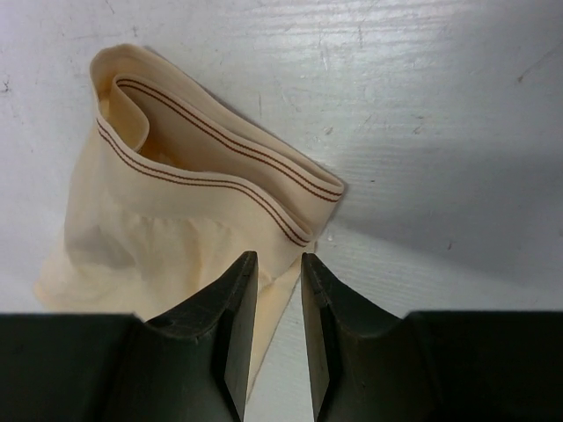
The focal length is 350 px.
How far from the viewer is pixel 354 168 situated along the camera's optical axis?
0.504ft

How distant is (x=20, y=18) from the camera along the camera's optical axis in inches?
8.32

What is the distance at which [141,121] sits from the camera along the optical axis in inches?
6.77

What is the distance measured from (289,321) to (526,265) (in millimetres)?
126

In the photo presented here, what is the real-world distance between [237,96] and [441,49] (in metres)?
0.089

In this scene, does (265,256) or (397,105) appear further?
(265,256)

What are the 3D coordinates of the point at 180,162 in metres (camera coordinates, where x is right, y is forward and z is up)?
(-0.055, 0.191, 0.026)

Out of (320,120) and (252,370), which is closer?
(320,120)

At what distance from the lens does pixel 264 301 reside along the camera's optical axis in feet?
0.664

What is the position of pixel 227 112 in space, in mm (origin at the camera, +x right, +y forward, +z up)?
(-25, 169, 48)

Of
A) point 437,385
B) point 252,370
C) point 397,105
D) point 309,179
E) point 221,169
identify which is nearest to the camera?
point 437,385

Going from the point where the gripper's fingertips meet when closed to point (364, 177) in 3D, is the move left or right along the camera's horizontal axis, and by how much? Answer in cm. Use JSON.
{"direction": "right", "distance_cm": 4.0}

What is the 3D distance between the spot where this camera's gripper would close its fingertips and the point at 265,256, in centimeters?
2.7

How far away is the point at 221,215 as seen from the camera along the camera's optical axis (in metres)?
0.173

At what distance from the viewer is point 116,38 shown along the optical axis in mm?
185

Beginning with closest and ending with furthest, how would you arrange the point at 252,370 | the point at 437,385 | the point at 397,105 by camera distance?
the point at 437,385
the point at 397,105
the point at 252,370

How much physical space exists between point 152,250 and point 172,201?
1.73 inches

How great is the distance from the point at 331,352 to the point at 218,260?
14.3 centimetres

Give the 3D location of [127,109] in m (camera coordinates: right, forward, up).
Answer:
(-0.075, 0.169, 0.049)

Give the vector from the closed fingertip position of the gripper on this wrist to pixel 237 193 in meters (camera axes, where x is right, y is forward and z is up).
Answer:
(-0.017, 0.014, 0.026)

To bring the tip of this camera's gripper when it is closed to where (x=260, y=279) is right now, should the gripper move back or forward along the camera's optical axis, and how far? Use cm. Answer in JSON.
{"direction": "forward", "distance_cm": 3.8}

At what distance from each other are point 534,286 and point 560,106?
0.070 m

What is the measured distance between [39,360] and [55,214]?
0.987 ft

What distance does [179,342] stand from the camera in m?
0.042

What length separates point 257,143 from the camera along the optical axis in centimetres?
16.8

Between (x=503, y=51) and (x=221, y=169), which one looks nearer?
(x=503, y=51)

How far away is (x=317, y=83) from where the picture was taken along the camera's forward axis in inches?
5.77
